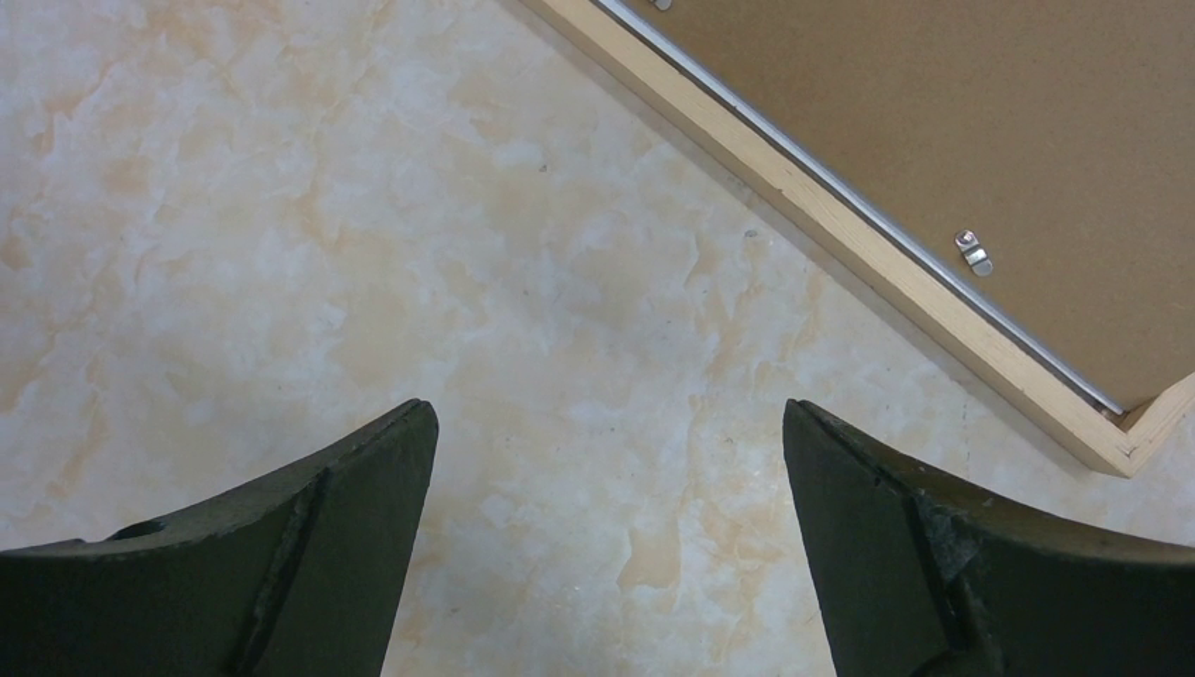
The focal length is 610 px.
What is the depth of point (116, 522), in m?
0.312
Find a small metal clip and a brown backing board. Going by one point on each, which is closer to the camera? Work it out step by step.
Small metal clip: at (977, 260), depth ≈ 29.0 cm
Brown backing board: at (998, 113), depth ≈ 25.7 cm
Comparison: 25.7 < 29.0
Closer to the camera: brown backing board
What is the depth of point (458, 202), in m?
0.311
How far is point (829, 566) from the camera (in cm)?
11.9
